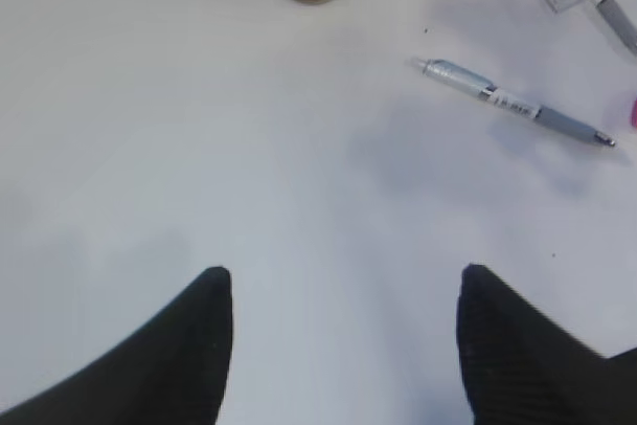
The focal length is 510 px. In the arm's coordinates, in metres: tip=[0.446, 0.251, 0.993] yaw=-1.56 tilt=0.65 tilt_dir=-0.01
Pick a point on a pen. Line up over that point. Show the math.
Pen: pixel (456, 76)
Where the gripper would land: (335, 310)
Offset right in the picture ≈ 0.084 m
Offset up in the picture ≈ 0.159 m
Picture right, in the arm's axes = (cos(yaw), sin(yaw)) = (cos(-1.56), sin(-1.56)) = (0.011, -1.000)
Picture up, in the arm's axes = (-sin(yaw), cos(yaw)) = (1.000, 0.011)
Move = offset right · picture right + offset up · picture up = 0.084 · (0.011, -1.000) + 0.159 · (1.000, 0.011) = (0.160, -0.082) m
Goal = tip + move = (0.446, 0.251) + (0.160, -0.082) = (0.606, 0.169) m
Distance to move = √(0.160² + (-0.082)²) = 0.180 m
Lined up before the move (within 0.02 m)? 0.180 ≥ 0.02, so no
